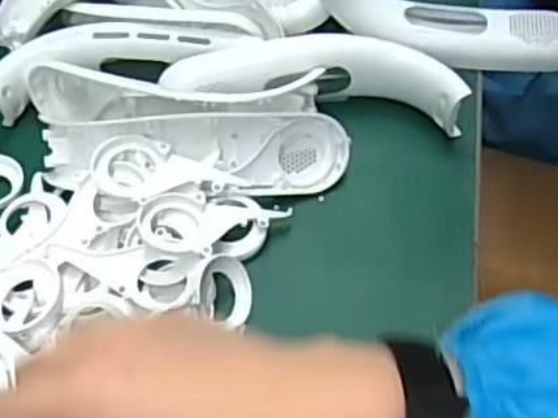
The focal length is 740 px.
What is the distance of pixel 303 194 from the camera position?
0.478 metres

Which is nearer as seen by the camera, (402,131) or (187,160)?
(187,160)

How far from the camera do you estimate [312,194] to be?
47.9 cm

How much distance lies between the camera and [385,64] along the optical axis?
1.590 feet

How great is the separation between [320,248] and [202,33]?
0.168 metres

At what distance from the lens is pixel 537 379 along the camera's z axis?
0.268 metres

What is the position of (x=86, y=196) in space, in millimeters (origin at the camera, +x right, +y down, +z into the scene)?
(-117, -7, 448)

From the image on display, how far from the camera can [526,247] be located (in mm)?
786

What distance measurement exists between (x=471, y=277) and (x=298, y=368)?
0.641ft

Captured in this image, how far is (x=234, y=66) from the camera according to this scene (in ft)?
1.604

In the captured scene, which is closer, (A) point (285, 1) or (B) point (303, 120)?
(B) point (303, 120)

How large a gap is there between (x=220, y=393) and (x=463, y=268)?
8.94 inches

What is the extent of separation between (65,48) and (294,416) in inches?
13.47

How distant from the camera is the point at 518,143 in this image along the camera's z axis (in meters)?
0.858

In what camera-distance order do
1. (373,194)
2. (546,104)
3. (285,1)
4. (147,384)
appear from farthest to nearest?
(546,104) > (285,1) > (373,194) > (147,384)

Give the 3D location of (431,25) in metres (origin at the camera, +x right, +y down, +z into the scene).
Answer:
(0.109, -0.132, 0.533)

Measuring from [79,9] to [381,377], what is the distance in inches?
14.63

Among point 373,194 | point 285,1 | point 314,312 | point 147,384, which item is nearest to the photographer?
point 147,384

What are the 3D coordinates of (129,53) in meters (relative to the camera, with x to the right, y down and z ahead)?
(-0.103, -0.107, 0.511)

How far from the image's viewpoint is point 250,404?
263 millimetres

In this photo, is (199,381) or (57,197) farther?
(57,197)

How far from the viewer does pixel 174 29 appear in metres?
0.505

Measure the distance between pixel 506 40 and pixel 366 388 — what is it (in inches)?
13.42
